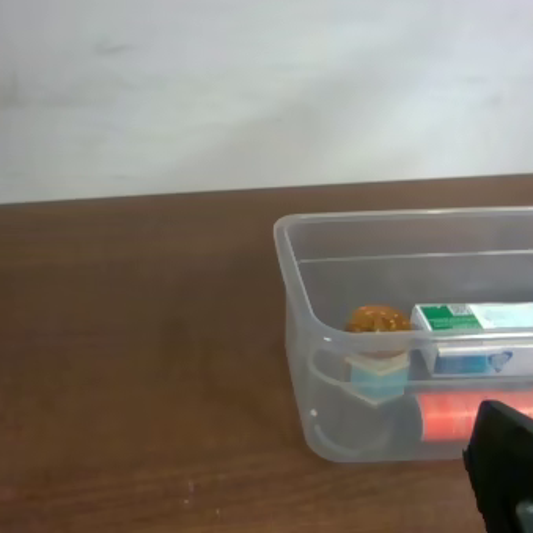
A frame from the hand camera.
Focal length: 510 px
Operator: can u tell if the container at pixel (478, 217) is left or right of gripper
Robot: right
Operator: The container at pixel (478, 217): still ahead of the fingertips after they advance 17cm in the direction they face?
Robot: yes
